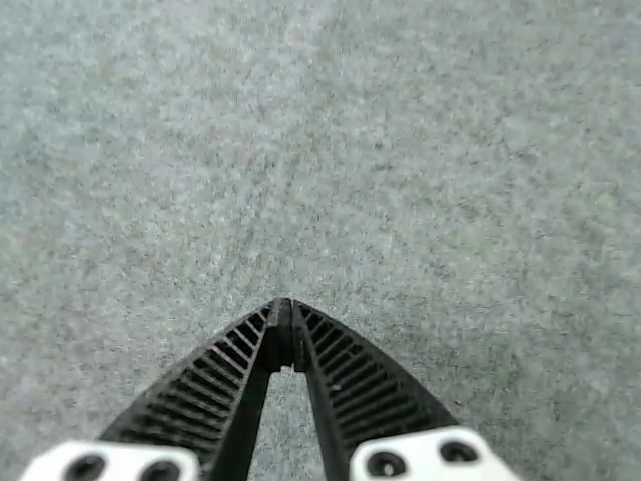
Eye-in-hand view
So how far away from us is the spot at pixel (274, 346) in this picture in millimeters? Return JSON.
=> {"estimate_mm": 119}
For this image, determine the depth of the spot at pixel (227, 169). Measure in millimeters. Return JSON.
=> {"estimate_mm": 229}
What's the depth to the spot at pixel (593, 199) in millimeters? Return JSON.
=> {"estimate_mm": 212}
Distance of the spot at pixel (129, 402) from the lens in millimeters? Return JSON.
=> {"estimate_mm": 189}
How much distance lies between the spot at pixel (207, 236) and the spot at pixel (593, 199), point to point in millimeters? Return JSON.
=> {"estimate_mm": 180}
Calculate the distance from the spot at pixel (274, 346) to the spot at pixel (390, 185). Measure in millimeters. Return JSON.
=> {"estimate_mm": 124}
